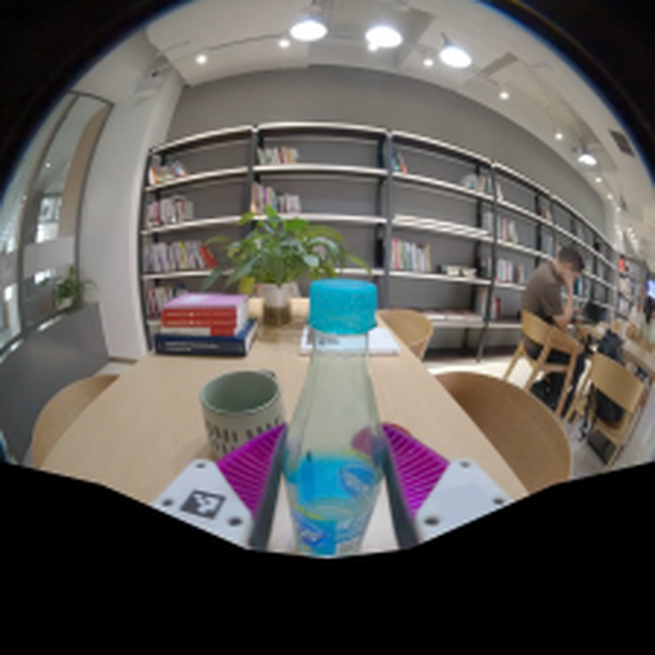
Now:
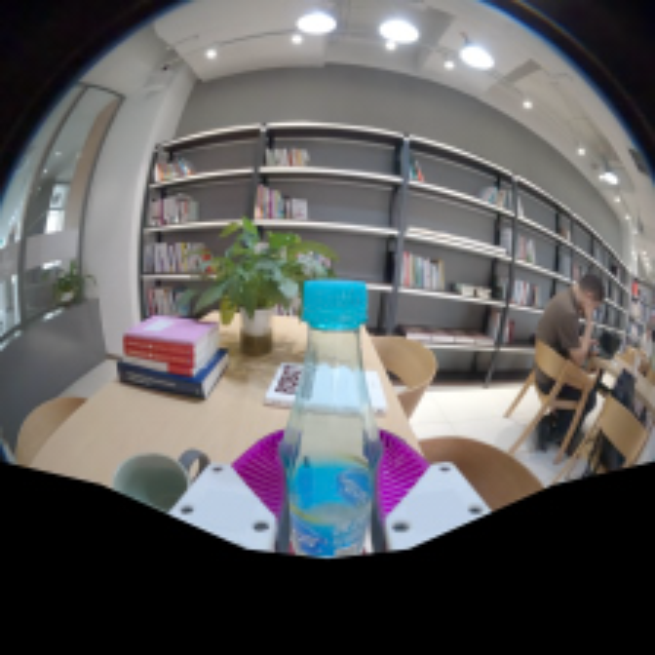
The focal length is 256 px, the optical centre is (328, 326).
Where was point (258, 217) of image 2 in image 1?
[254, 213]
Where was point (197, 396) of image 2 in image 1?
[239, 353]
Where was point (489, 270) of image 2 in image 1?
[473, 251]
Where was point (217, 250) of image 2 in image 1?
[214, 247]
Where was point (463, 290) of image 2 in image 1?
[449, 271]
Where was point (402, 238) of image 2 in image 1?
[390, 226]
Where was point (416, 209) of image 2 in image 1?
[401, 198]
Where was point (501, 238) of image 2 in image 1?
[483, 221]
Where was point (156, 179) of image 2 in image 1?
[151, 182]
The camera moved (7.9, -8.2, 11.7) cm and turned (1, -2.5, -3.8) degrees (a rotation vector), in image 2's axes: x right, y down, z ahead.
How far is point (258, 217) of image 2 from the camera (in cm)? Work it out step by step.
Match in image 1: (254, 213)
Lens distortion: too large to triangulate
Estimated depth: about 173.8 cm
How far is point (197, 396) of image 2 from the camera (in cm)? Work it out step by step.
Match in image 1: (239, 353)
Lens distortion: too large to triangulate
Estimated depth: about 45.6 cm
